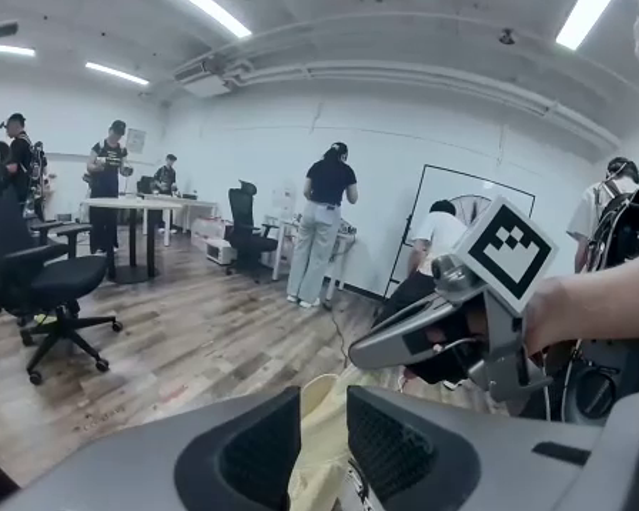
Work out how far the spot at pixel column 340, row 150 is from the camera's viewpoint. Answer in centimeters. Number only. 192.7
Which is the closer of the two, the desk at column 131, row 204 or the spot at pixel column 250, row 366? spot at pixel column 250, row 366
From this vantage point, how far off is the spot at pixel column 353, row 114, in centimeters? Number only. 274.9
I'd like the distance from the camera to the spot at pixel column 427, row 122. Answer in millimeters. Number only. 2408
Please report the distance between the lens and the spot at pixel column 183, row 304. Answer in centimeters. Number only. 154.8
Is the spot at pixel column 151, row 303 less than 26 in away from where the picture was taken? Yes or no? no
